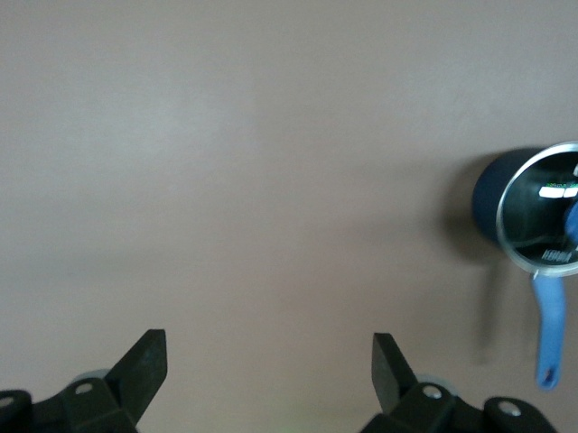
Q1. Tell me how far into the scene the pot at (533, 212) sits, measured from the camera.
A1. The pot at (533, 212) is at a depth of 508 mm.

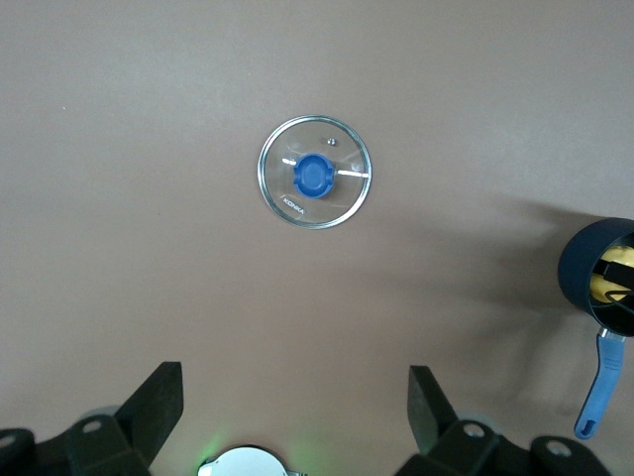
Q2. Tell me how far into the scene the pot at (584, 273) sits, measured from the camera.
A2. The pot at (584, 273) is at a depth of 545 mm.

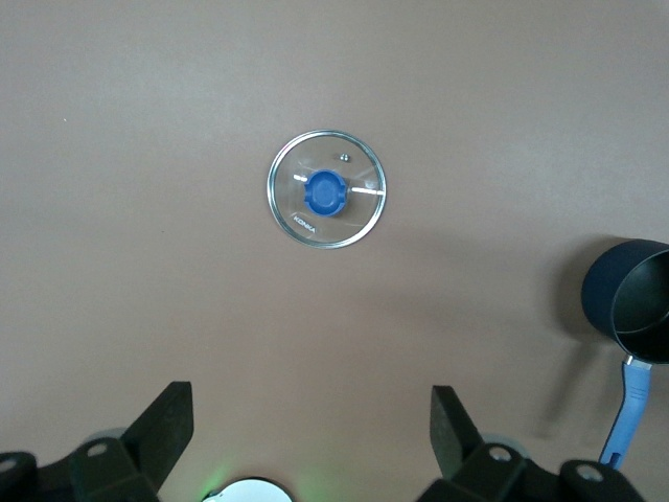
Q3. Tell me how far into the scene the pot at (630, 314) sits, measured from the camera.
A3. The pot at (630, 314) is at a depth of 608 mm.

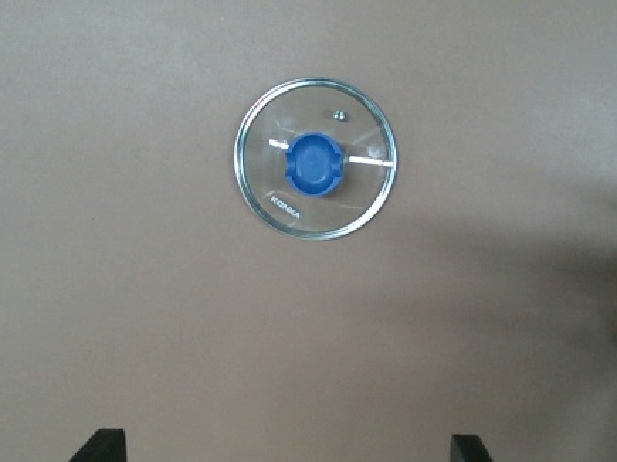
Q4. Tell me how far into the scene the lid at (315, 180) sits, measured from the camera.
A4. The lid at (315, 180) is at a depth of 538 mm.

